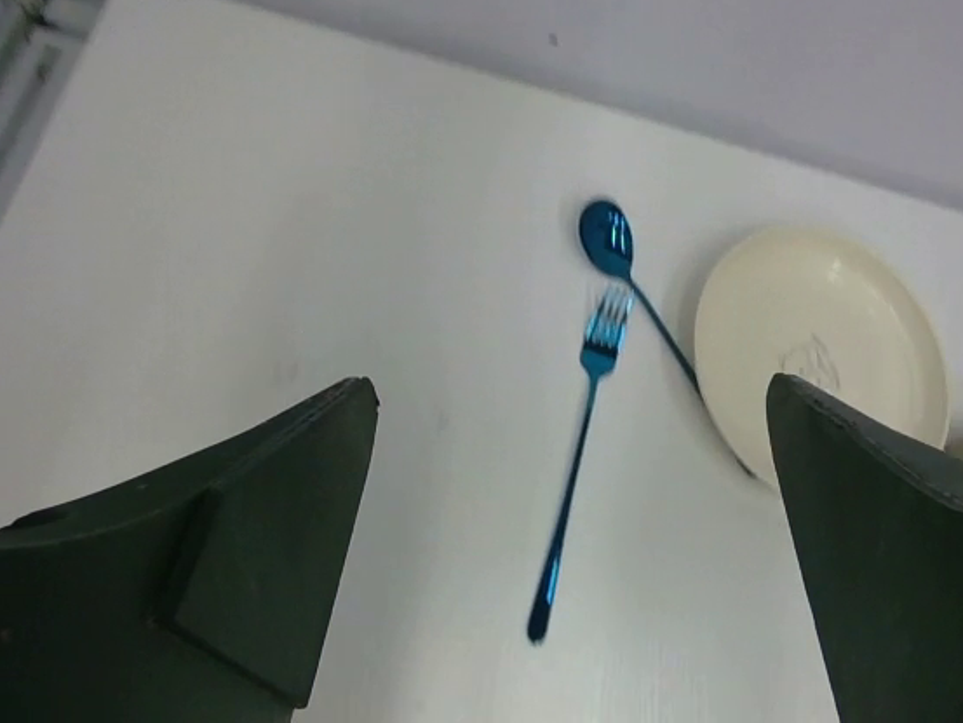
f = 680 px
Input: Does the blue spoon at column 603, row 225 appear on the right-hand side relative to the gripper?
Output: yep
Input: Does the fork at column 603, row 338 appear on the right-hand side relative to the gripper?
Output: yep
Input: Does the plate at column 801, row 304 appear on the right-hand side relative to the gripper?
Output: yep
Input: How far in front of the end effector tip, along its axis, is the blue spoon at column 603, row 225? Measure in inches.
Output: 9.8 inches
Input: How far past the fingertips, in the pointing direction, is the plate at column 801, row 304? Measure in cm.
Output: 24.0 centimeters
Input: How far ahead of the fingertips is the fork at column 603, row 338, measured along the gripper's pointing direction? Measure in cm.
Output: 18.7 centimeters
